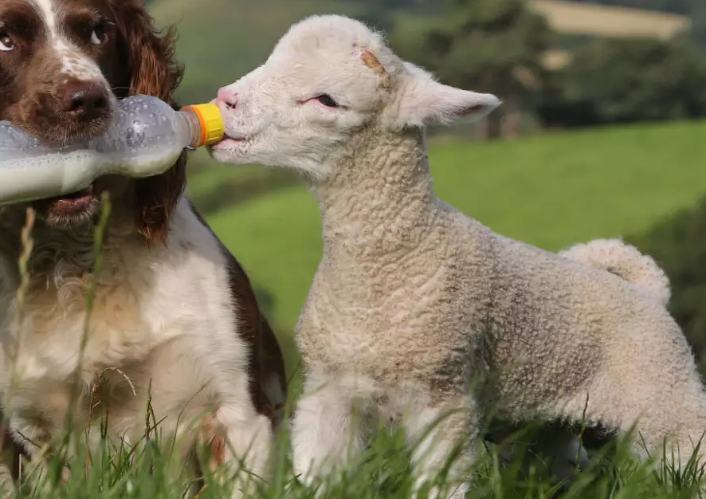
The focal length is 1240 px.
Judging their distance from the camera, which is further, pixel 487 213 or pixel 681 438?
pixel 487 213

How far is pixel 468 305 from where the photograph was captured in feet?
13.0

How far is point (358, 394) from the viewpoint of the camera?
3980mm

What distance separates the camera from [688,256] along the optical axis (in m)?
44.6

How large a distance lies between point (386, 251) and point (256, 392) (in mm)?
1000

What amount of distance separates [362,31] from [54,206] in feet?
4.01

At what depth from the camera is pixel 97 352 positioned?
178 inches

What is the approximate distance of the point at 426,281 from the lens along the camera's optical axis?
3962mm

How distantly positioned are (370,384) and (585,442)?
1125 mm

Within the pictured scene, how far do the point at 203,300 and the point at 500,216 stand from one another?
72671 mm

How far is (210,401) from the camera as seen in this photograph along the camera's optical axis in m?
4.61

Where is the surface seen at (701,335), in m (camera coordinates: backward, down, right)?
(-38.31, 2.63, 10.63)

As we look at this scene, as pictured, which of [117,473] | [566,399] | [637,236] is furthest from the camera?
[637,236]

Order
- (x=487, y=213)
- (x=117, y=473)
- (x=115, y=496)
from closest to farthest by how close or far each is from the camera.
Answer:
(x=115, y=496) → (x=117, y=473) → (x=487, y=213)

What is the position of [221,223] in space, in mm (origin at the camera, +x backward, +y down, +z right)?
(-77843, -1625, -8280)

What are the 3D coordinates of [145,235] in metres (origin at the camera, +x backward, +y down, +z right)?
(-4.59, -0.05, -0.77)

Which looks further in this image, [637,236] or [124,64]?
[637,236]

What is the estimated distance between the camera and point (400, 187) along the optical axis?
13.1 feet

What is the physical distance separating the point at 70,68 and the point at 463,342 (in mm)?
1633

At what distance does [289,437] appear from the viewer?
13.5 feet

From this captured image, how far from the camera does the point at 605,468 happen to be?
4.05 meters

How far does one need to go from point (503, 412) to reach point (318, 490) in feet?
4.02

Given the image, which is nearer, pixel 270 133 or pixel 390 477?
pixel 390 477
